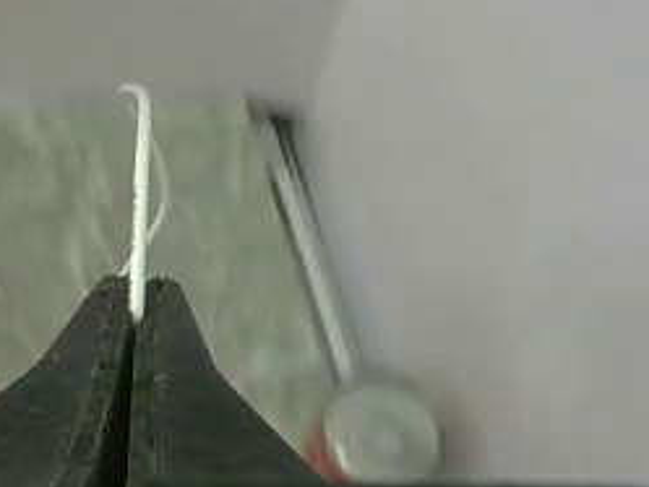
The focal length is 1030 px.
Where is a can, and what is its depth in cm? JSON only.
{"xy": [376, 431], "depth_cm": 53.0}
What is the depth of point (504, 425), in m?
0.534
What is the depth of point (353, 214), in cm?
71.3
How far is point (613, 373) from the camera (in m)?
0.439
